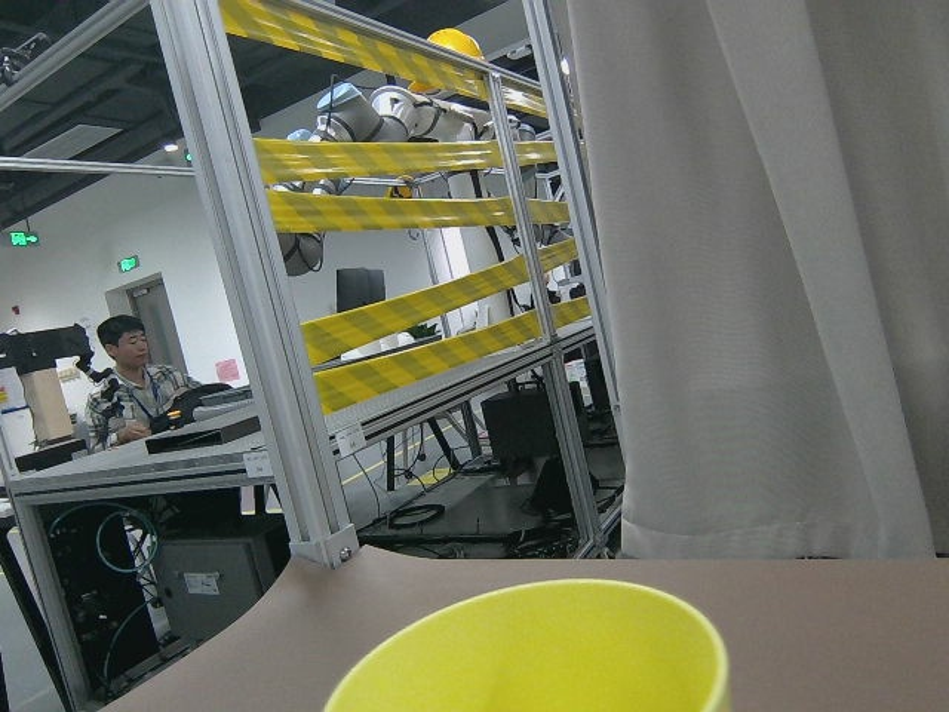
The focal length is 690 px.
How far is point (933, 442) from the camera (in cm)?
81.6
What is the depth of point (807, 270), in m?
0.767
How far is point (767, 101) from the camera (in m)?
0.783
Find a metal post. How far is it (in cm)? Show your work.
Location: (189, 25)
Edges: (225, 288), (285, 272)
Apparent size = sqrt((285 - 225)^2 + (288 - 272)^2) = 62 px
Actual size: about 4.0 cm
Distance from the camera = focal length * actual size / apparent size = 690 * 4.0 / 62 = 44.5 cm
